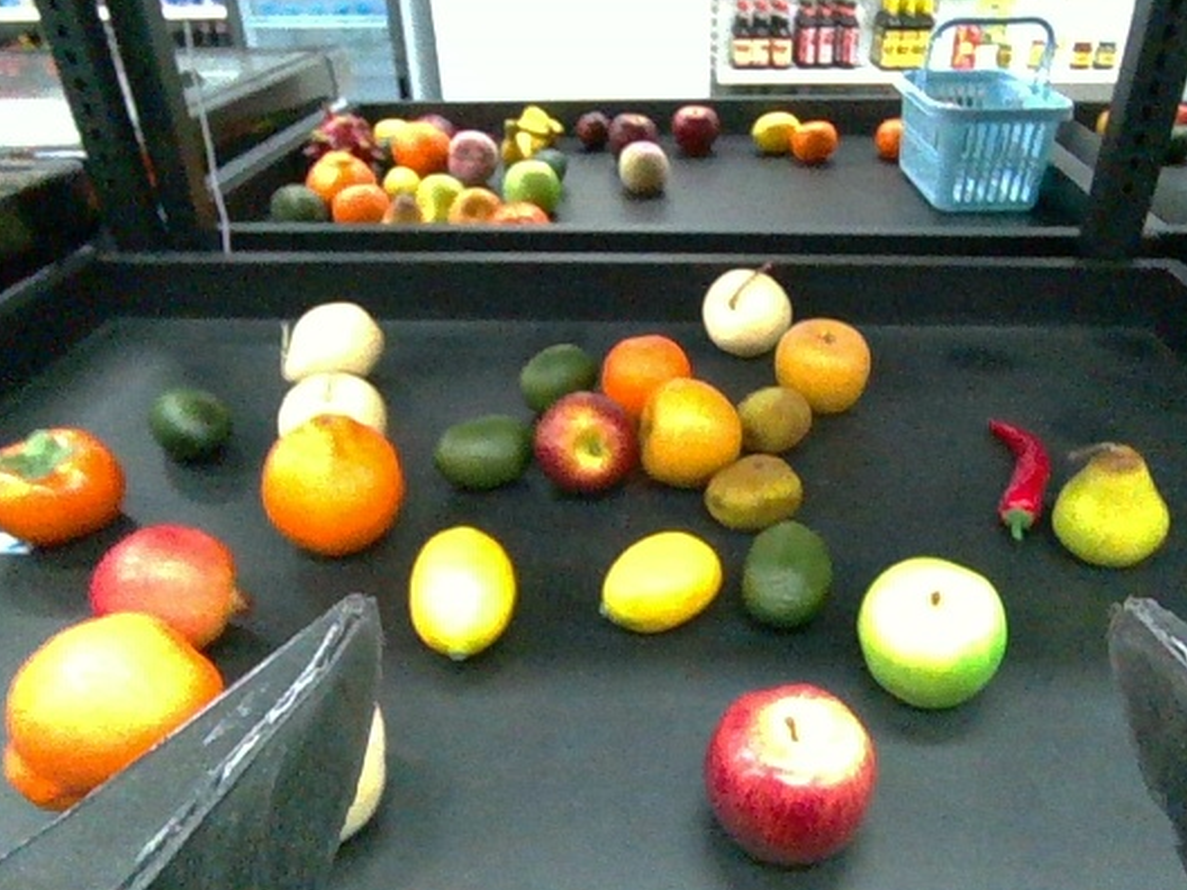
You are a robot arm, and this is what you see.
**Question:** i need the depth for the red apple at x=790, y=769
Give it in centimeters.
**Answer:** roughly 44.8 centimeters

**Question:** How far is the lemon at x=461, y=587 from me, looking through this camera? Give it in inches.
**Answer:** roughly 22.6 inches

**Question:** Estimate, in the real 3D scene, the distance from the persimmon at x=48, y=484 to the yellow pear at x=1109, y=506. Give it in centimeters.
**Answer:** roughly 77.2 centimeters

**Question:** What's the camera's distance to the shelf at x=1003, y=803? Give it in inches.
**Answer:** roughly 19.9 inches

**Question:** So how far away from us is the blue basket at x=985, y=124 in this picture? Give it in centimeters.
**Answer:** roughly 140.1 centimeters

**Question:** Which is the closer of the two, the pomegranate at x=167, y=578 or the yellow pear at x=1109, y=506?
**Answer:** the pomegranate

